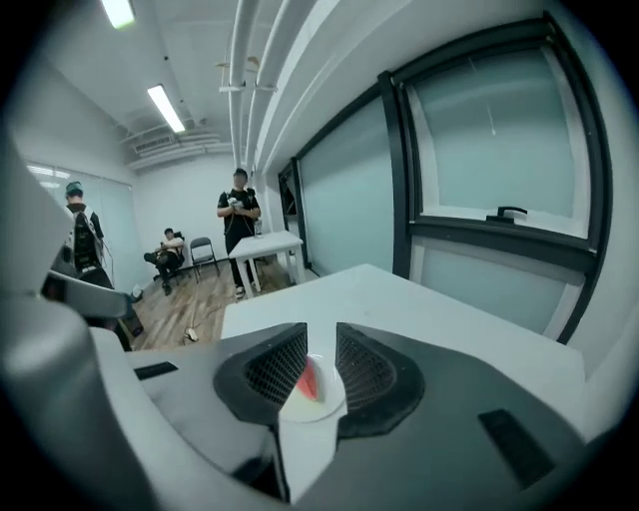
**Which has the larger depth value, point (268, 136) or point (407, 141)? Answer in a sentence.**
Given point (268, 136) and point (407, 141), the farther one from the lens is point (268, 136).

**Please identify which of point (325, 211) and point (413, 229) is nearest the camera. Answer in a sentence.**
Between point (325, 211) and point (413, 229), the one that comes first in depth is point (413, 229).

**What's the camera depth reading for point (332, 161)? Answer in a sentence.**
Measured from the camera, point (332, 161) is 4.2 feet away.

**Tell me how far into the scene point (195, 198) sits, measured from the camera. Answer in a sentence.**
The camera depth at point (195, 198) is 8.9 feet.

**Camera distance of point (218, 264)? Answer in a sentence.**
The estimated depth of point (218, 264) from the camera is 10.4 feet.

